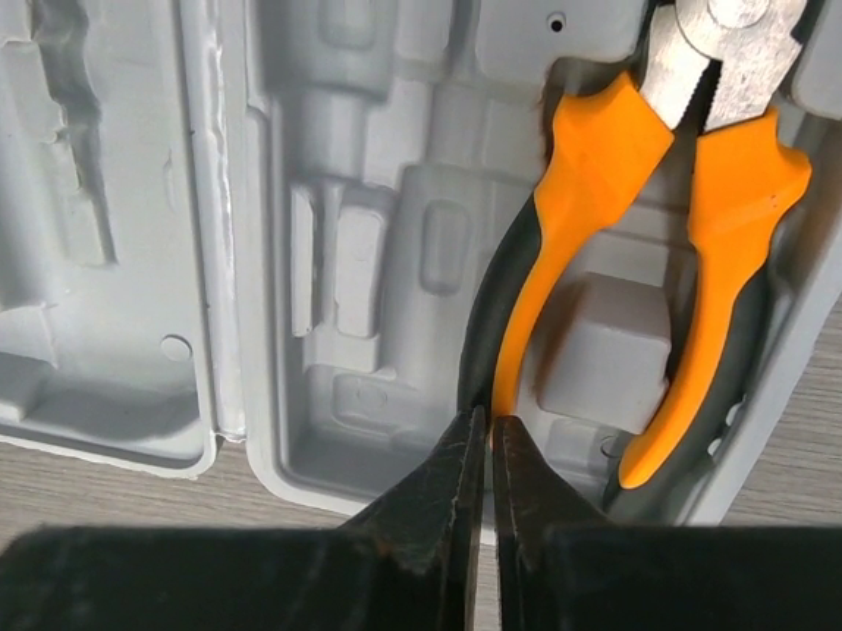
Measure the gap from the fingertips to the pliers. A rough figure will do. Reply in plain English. Distance from the claw tips to the pliers is estimated at 7 centimeters.
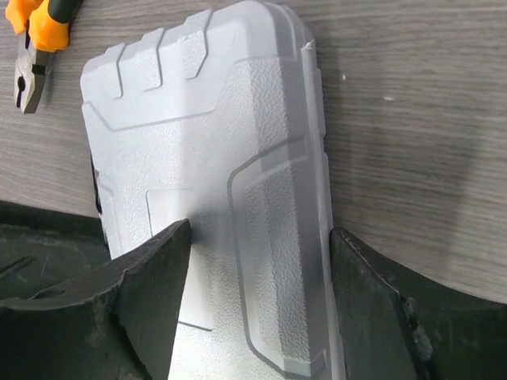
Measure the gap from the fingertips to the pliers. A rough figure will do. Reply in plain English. Distance from the claw tips to the pliers is estimated at 21 centimeters.
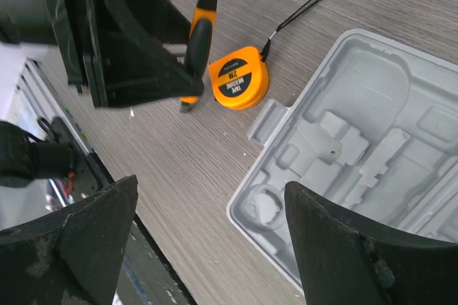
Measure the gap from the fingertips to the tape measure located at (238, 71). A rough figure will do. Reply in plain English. Distance from the claw tips to the tape measure located at (238, 71) is estimated at 16 centimeters.
